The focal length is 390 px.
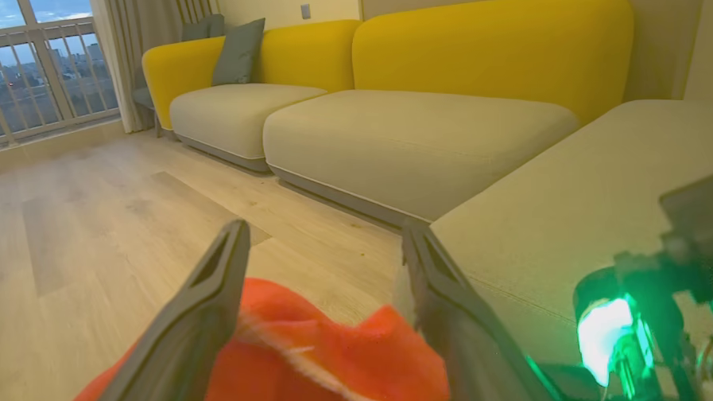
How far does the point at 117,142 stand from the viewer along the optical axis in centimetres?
308.3

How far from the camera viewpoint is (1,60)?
2805 mm

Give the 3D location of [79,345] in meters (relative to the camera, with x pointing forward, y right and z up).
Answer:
(1.016, -0.753, -0.396)

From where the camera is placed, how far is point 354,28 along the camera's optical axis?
2.091 meters

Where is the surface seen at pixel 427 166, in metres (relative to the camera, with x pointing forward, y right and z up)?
(1.138, 0.203, 0.099)

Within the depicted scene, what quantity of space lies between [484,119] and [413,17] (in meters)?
0.824

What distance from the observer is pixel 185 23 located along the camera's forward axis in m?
3.409

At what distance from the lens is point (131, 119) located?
130.67 inches

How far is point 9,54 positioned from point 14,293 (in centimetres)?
268.9

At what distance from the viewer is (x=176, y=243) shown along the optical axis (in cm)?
146.6

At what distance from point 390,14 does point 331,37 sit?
0.354 meters

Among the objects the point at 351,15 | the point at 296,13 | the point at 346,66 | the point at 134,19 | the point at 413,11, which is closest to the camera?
the point at 413,11

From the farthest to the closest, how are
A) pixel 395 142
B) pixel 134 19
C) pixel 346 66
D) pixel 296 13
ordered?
pixel 134 19 → pixel 296 13 → pixel 346 66 → pixel 395 142

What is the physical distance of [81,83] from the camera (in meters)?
3.229

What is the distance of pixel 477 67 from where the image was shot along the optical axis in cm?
156.1

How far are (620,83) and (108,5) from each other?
356.1cm

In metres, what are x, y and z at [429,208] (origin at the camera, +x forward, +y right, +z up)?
(1.179, 0.216, -0.024)

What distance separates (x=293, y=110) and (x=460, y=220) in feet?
3.952

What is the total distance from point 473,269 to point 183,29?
3707 mm

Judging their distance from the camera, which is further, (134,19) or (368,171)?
(134,19)

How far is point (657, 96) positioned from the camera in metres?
1.364

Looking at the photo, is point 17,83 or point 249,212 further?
point 17,83
